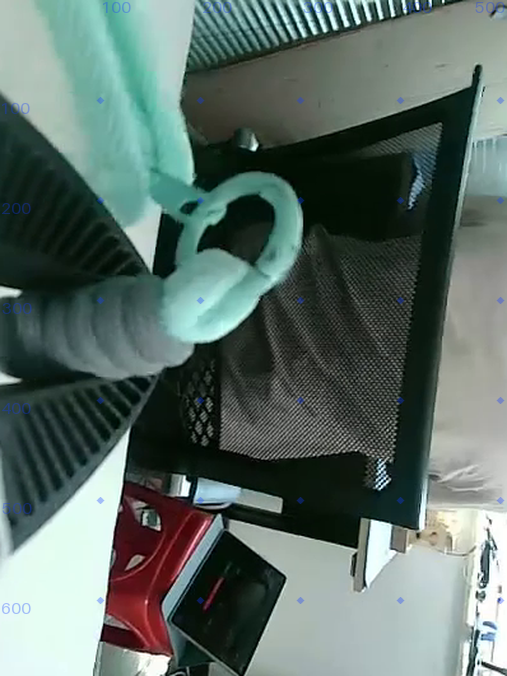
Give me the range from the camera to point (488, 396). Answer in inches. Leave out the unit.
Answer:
28.0
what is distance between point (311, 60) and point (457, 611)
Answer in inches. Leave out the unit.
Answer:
61.6
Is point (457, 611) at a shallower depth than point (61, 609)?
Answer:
no
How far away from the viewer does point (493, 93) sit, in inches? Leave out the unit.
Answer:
45.5
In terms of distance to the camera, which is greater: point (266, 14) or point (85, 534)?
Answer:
point (266, 14)
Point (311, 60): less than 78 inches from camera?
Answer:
yes
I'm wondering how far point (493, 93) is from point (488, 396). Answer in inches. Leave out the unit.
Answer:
28.5
